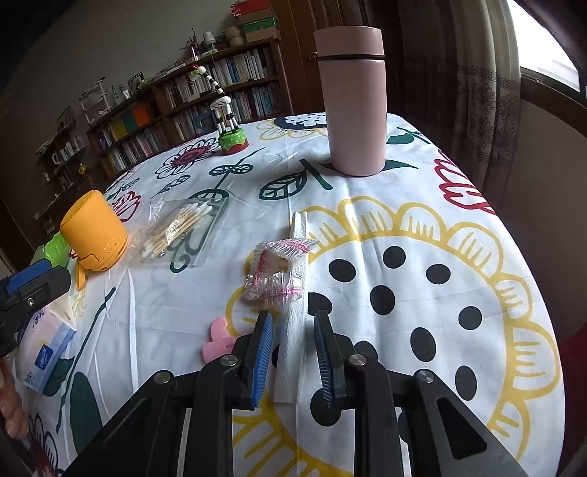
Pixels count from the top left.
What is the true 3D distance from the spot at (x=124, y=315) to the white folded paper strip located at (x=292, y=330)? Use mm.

About 153 millimetres.

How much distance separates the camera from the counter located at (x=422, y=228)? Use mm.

About 159 millimetres.

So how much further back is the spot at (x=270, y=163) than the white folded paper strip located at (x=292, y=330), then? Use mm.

150 millimetres behind.

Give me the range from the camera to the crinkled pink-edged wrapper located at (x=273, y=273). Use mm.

I'd say 138 millimetres.

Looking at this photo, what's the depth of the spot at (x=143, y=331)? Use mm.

140 millimetres from the camera.

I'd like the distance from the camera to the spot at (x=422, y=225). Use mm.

Maybe 161 millimetres.

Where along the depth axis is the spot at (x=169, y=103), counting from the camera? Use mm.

Estimated at 1068 millimetres.

